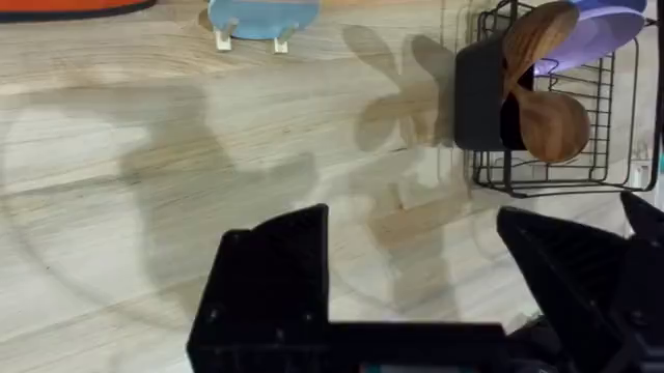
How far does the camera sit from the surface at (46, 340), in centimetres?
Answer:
approximately 38.8 cm
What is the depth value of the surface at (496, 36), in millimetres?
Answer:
approximately 478 mm
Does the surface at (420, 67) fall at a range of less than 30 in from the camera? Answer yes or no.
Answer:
yes
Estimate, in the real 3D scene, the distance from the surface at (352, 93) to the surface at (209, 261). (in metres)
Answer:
approximately 0.291 m
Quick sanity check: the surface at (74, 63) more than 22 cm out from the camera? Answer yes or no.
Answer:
yes
